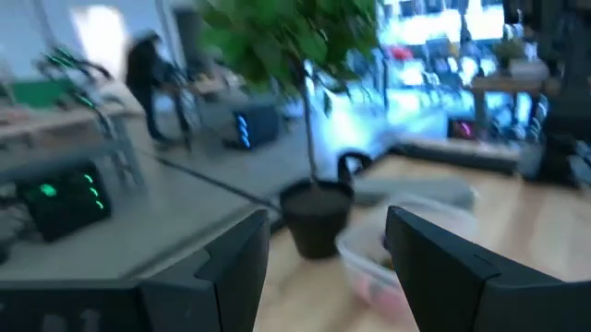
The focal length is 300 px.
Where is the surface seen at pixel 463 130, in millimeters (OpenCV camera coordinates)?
(1393, -325, 2516)

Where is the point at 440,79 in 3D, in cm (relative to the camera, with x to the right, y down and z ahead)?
(204.0, -127.9, 426.0)

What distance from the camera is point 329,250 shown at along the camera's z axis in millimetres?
468

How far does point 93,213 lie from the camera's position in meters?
2.45

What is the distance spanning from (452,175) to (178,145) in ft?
13.44

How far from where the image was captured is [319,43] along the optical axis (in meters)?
0.33

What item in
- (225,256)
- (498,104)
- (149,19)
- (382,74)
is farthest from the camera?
(382,74)

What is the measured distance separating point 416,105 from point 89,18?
4472 millimetres

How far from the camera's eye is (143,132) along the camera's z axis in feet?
14.19

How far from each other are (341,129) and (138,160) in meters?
2.67

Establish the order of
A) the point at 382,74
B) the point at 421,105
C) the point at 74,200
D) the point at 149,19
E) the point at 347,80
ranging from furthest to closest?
the point at 382,74
the point at 421,105
the point at 149,19
the point at 74,200
the point at 347,80

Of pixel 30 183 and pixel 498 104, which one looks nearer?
pixel 30 183

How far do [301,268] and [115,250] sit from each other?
2068 millimetres

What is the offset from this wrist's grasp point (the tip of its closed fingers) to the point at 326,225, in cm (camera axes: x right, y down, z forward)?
(3.0, 6.3, 32.6)

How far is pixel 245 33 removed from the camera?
321 millimetres

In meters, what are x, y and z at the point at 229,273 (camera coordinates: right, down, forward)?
(-0.015, 0.023, 0.065)

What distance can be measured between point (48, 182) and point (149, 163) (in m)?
1.41

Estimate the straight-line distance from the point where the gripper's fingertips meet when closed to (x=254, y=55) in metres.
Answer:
0.28

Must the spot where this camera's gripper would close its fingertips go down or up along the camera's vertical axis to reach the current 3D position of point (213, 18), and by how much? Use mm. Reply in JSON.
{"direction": "up", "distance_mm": 184}

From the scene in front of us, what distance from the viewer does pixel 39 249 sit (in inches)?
84.69

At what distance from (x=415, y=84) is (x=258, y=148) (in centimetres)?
258.5

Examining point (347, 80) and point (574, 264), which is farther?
point (574, 264)

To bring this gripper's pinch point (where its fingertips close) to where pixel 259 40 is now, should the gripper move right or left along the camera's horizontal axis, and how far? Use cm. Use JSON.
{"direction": "left", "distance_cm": 5.2}

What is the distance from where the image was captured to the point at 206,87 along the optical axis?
387.3 cm

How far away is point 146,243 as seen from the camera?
2.09m

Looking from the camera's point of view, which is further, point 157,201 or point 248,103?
point 248,103

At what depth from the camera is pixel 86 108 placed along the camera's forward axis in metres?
2.68
